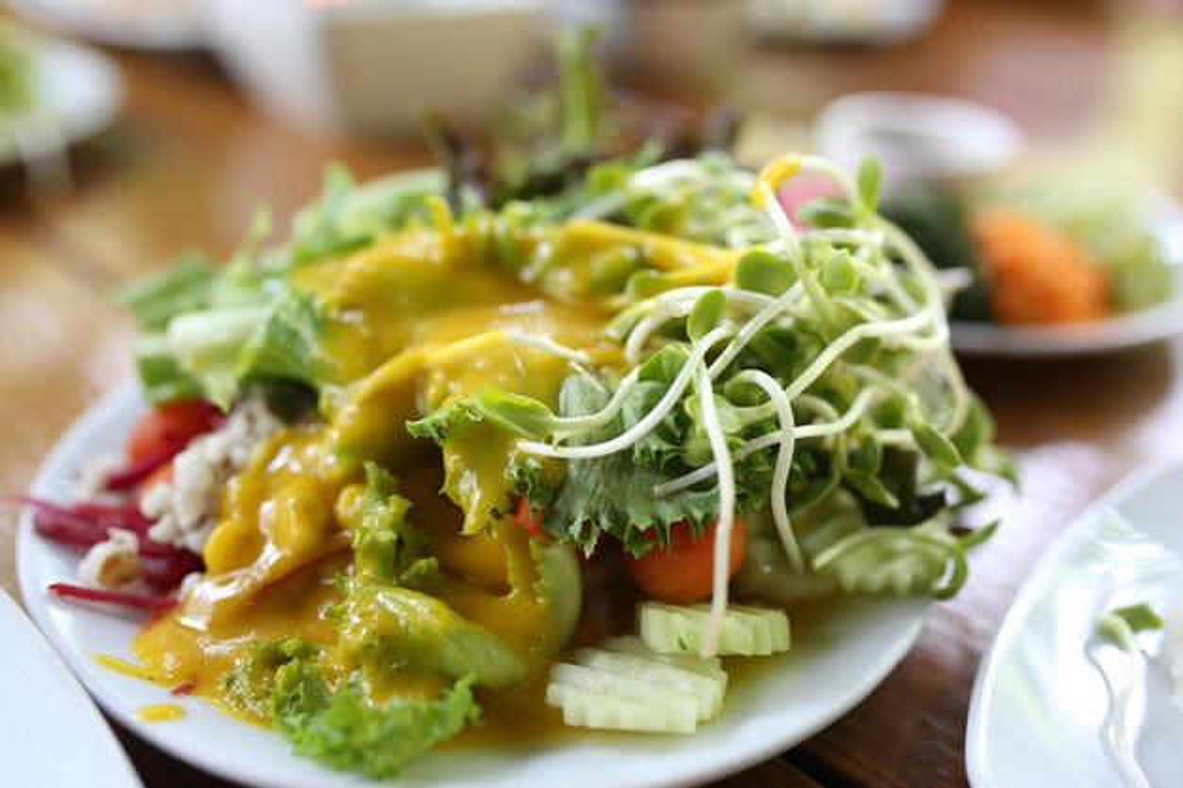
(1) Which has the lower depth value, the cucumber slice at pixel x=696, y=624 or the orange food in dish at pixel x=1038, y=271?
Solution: Closer: the cucumber slice
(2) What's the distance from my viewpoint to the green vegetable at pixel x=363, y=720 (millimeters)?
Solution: I'd estimate 364 mm.
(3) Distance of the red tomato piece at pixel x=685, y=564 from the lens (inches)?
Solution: I'd estimate 15.8 in.
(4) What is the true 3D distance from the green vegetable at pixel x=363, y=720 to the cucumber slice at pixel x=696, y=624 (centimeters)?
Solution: Estimated: 7.6 cm.
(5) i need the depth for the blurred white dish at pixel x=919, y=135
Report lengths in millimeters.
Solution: 712 mm from the camera.
